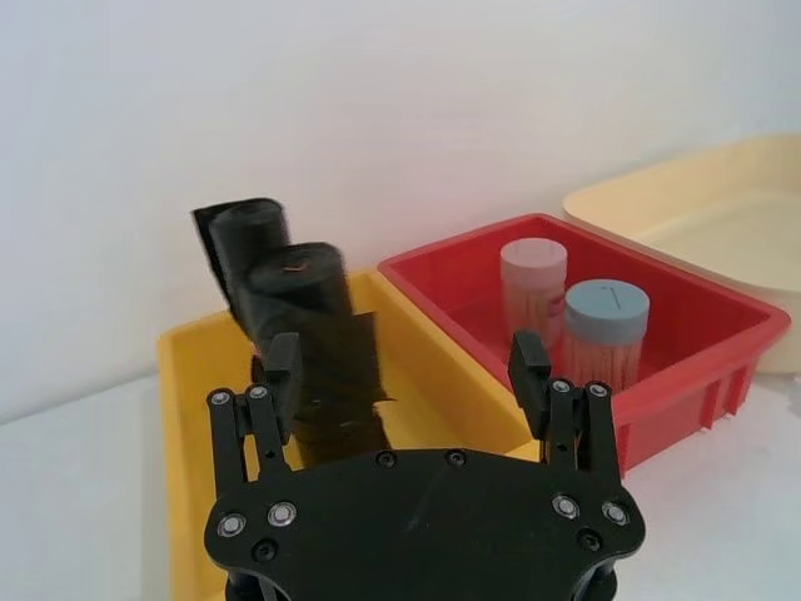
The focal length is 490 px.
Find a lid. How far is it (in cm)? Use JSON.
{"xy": [591, 319], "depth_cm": 30.9}
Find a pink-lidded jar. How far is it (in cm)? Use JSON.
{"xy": [543, 278], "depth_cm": 37.4}
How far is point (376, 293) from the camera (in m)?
0.420
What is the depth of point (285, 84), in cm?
39.1
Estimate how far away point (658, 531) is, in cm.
27.5
